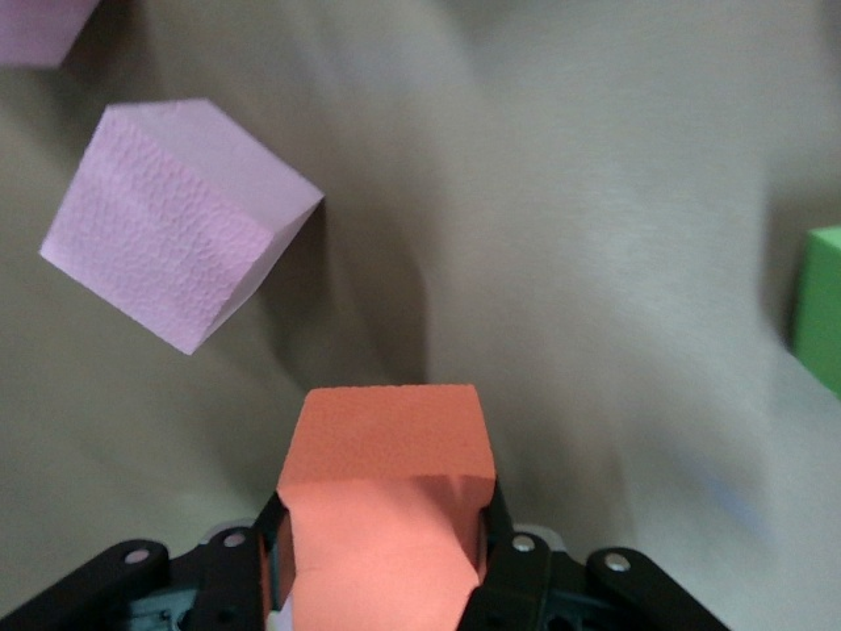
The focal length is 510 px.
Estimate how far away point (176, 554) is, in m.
0.311
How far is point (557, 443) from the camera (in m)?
0.259
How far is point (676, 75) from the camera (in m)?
0.186
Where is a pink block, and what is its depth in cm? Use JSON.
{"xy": [178, 224], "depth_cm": 15.9}
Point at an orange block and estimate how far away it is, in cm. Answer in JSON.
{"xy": [386, 434], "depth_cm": 14.4}
